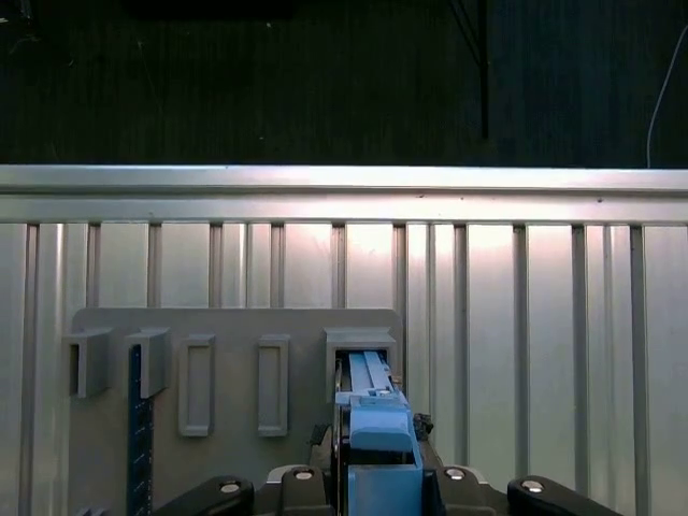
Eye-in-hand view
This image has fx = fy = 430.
Operator: Let me know the depth of the blue strip near 135,431.
1. 24.2 cm
2. 35.8 cm
3. 53.2 cm
4. 78.9 cm
Robot: 1
Operator: Guess how far the surface at 182,371 is from the lens.
1. 18.2 cm
2. 25.5 cm
Robot: 2
Operator: Based on this photo, what's the distance between the surface at 234,170 and the blue strip near 135,431?
1. 16.8 cm
2. 9.4 cm
Robot: 1
